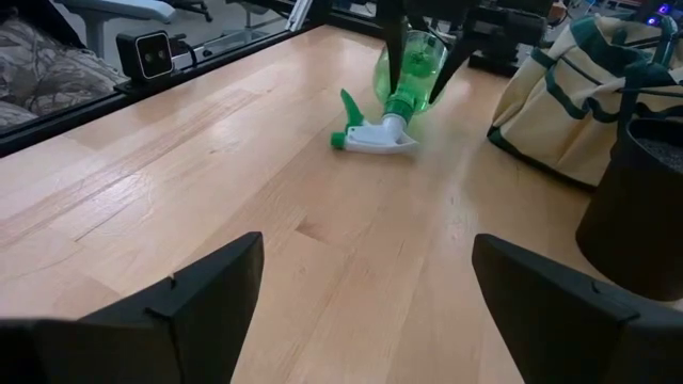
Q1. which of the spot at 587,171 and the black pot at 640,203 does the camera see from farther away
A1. the spot at 587,171

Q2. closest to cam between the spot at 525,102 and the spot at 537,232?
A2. the spot at 537,232

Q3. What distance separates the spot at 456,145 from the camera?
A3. 386 mm

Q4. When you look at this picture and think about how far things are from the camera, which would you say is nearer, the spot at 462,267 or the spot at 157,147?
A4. the spot at 462,267

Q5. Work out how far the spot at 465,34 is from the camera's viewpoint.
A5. 299 mm

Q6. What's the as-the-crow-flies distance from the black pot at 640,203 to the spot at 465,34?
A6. 184 mm

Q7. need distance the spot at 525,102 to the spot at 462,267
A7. 209 mm

